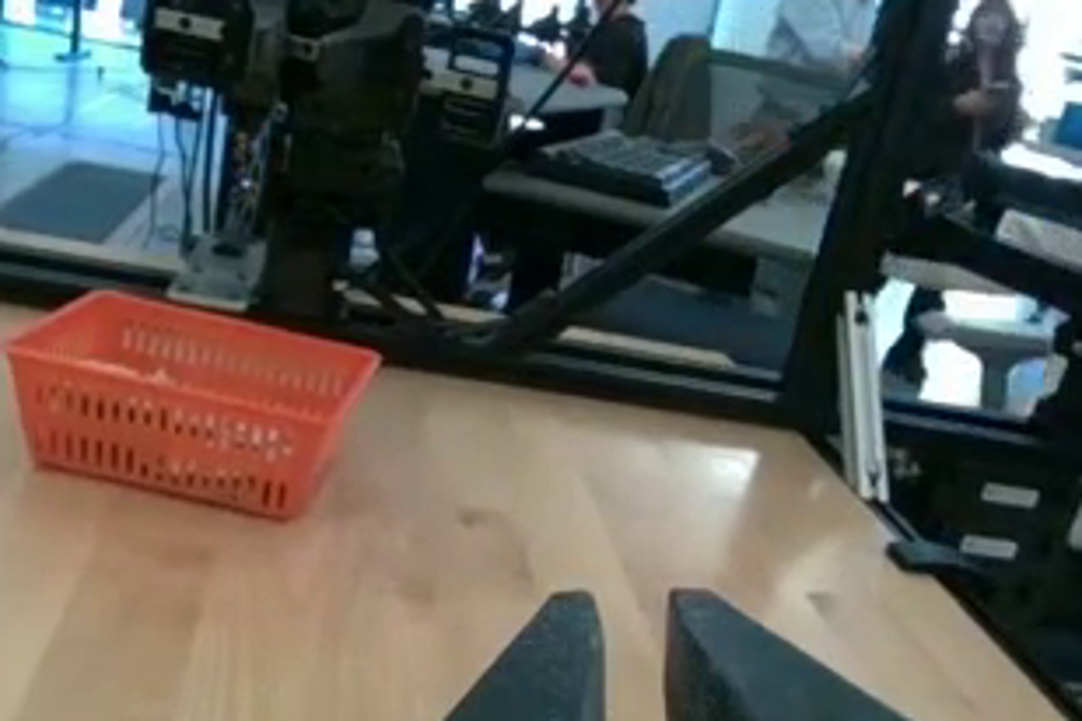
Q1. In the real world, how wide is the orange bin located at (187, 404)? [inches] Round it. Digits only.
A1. 6

